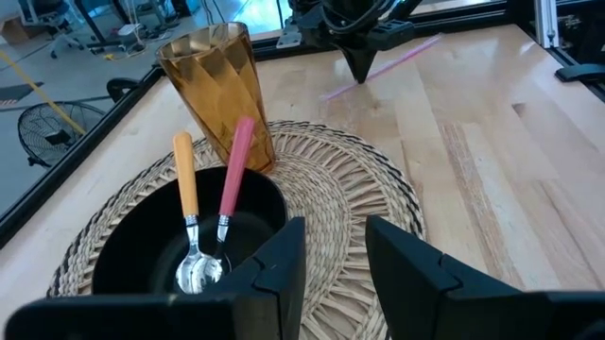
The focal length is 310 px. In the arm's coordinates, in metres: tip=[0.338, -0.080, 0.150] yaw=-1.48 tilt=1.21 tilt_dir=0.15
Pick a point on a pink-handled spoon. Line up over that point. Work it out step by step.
Pink-handled spoon: pixel (209, 269)
Going straight down, the gripper lands: below the picture
Gap right in the picture ≈ -0.107 m
Gap up in the picture ≈ 0.066 m
Picture right, in the arm's axes = (cos(yaw), sin(yaw)) = (cos(-1.48), sin(-1.48)) = (0.091, -0.996)
Picture up, in the arm's axes = (-sin(yaw), cos(yaw)) = (0.996, 0.091)
Move = gap right · picture right + gap up · picture up = -0.107 · (0.091, -0.996) + 0.066 · (0.996, 0.091) = (0.056, 0.113) m
Target = tip + move = (0.338, -0.080) + (0.056, 0.113) = (0.394, 0.033) m
Length of the move = √(0.056² + 0.113²) = 0.126 m
Lined up to begin with (within 0.02 m)? 0.126 ≥ 0.02, so no
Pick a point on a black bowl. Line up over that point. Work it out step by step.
Black bowl: pixel (144, 251)
Going straight down, the gripper lands: below the picture
Gap right in the picture ≈ -0.181 m
Gap up in the picture ≈ 0.095 m
Picture right, in the arm's axes = (cos(yaw), sin(yaw)) = (cos(-1.48), sin(-1.48)) = (0.091, -0.996)
Picture up, in the arm's axes = (-sin(yaw), cos(yaw)) = (0.996, 0.091)
Move = gap right · picture right + gap up · picture up = -0.181 · (0.091, -0.996) + 0.095 · (0.996, 0.091) = (0.078, 0.189) m
Target = tip + move = (0.338, -0.080) + (0.078, 0.189) = (0.416, 0.109) m
Length of the move = √(0.078² + 0.189²) = 0.204 m
Lined up to begin with (within 0.02 m)? 0.204 ≥ 0.02, so no
